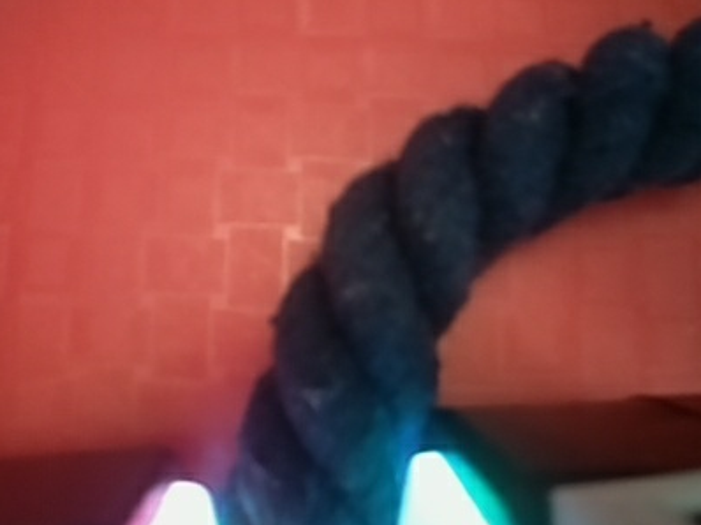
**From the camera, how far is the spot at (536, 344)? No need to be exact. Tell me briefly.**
Maybe 0.07 m.

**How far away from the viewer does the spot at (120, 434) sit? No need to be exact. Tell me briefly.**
0.06 m from the camera.

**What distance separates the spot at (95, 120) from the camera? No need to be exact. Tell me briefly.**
Depth: 0.07 m.

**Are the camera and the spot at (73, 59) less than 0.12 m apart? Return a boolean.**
True

